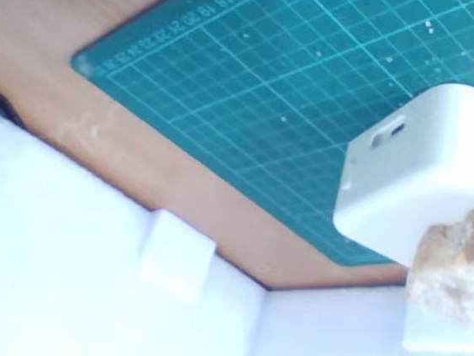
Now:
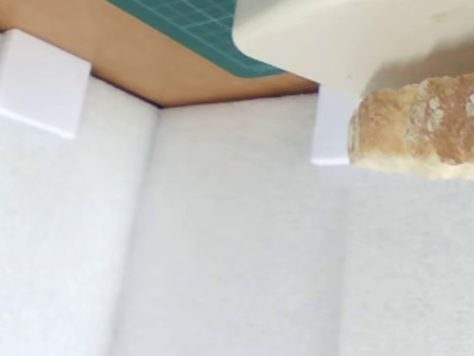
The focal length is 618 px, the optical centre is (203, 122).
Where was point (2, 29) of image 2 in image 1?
[154, 209]
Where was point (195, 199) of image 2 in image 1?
out of view
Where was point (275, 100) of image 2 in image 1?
[368, 290]
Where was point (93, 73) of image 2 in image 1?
[217, 252]
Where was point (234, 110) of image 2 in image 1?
[334, 296]
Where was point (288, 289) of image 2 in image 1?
out of view
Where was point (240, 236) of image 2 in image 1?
out of view
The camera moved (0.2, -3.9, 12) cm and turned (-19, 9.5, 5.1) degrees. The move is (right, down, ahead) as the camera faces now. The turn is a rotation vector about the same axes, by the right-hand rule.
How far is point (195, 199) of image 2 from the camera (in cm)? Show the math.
Same point in image 1: out of view, so can't triangulate
Depth by eye ≈ 53.7 cm
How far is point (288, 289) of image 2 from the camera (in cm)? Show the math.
Same point in image 1: out of view, so can't triangulate
Depth by eye ≈ 44.9 cm
